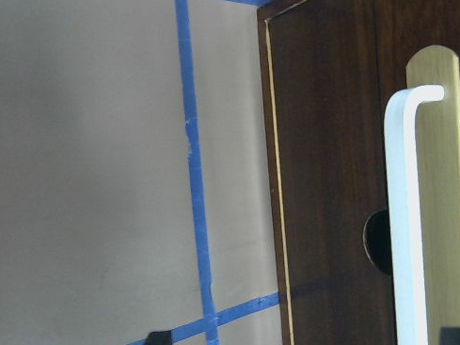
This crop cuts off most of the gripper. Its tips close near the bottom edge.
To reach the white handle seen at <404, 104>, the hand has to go right.
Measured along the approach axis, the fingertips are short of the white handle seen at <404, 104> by 2 in.
